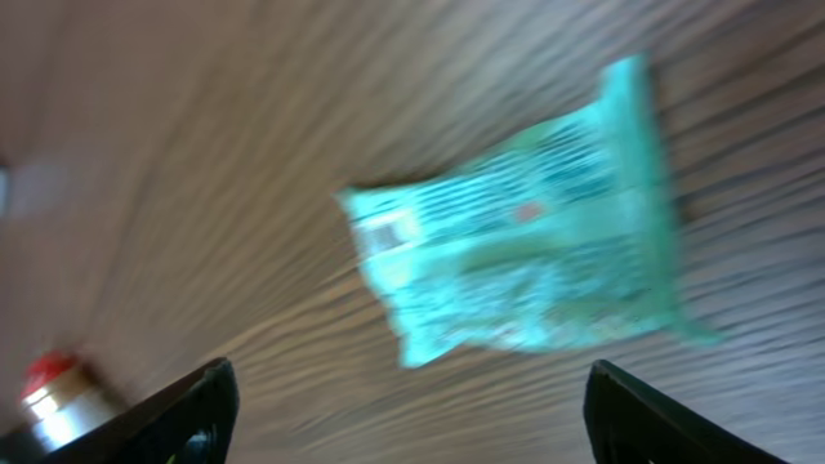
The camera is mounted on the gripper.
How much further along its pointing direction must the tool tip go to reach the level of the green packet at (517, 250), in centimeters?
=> 7.4
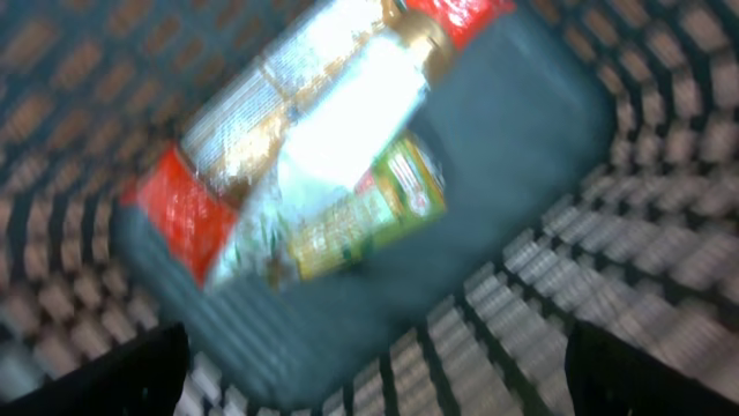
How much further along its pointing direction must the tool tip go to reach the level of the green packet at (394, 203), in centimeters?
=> 15.8
